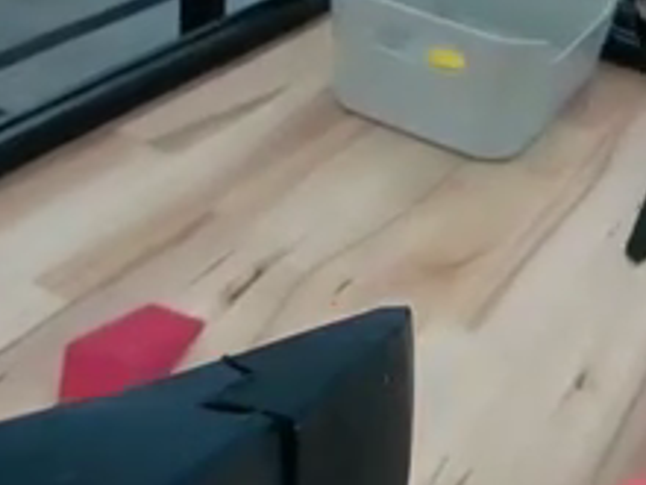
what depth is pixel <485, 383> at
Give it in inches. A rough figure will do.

The estimated depth of pixel <485, 383> from the camera is 16 inches.

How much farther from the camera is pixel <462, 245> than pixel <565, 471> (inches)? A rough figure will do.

With pixel <565, 471> set to zero depth, pixel <462, 245> sits at 4 inches.

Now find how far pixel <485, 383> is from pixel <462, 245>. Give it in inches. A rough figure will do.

Measured point to point, pixel <462, 245> and pixel <485, 383> are 4 inches apart.

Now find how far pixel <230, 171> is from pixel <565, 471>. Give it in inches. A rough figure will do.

A straight line from pixel <565, 471> to pixel <230, 171> would be 10 inches long.

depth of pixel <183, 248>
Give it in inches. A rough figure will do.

From the viewpoint of this photo, pixel <183, 248> is 18 inches away.

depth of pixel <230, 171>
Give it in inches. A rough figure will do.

Pixel <230, 171> sits 21 inches from the camera.

